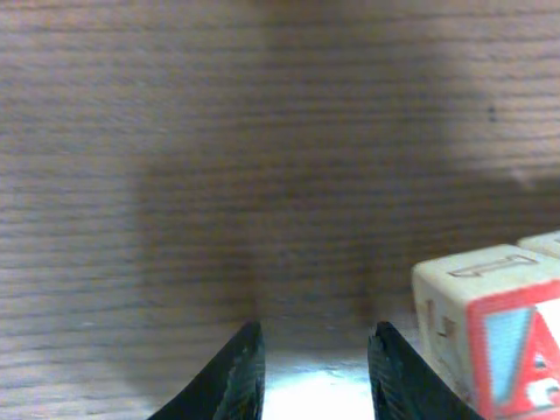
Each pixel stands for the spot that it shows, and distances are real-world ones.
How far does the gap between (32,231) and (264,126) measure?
6.2 cm

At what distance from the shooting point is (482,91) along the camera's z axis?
0.09 metres

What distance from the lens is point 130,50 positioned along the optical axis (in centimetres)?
9.3

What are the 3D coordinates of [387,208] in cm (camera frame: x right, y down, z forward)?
(2.8, 0.0, 9.7)

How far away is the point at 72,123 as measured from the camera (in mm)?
94

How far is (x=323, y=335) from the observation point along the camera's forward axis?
0.10 m

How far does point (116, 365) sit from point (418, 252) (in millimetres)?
83

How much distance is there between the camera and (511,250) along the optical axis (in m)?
0.09

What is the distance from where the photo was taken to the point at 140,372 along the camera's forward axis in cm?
10.0

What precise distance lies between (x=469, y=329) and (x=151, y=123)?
8.3cm

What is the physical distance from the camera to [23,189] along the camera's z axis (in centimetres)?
9.6

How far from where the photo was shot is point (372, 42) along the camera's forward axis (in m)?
0.09

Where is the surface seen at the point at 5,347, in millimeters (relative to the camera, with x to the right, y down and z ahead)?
(-67, 34, 99)

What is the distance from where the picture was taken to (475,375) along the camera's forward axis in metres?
0.07

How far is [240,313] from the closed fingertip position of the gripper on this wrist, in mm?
20

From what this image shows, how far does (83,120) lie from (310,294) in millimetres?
70

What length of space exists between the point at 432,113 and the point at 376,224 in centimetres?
3.2

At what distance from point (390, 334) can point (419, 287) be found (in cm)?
1.7

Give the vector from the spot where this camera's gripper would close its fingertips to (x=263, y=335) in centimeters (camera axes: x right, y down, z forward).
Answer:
(-1.2, -0.1, 0.4)

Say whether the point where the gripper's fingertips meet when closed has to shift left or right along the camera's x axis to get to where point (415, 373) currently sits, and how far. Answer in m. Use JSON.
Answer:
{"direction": "right", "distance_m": 0.017}

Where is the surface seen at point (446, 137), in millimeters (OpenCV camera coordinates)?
(43, -19, 95)
